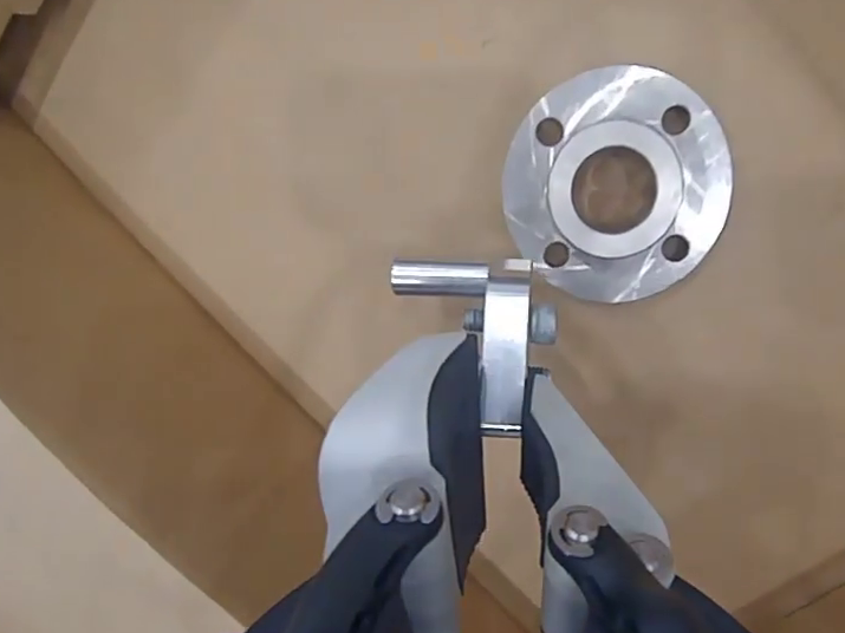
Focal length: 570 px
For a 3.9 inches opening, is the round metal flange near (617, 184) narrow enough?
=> Yep.
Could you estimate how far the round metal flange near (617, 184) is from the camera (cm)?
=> That's 14.8 centimeters.
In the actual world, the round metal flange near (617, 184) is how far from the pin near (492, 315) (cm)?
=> approx 5.5 centimeters
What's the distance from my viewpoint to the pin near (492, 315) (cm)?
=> Around 12.7 centimeters.
